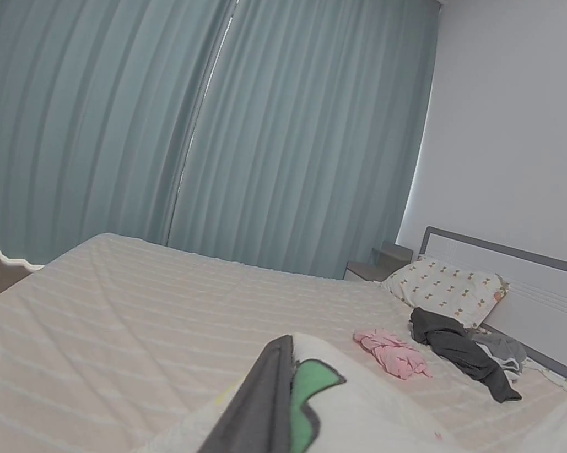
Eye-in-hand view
- pixel x=102, y=382 depth estimate (feet): 1.6
- pixel x=387, y=88 distance to camera (feet): 6.3
- pixel x=373, y=151 range from camera (feet): 6.5
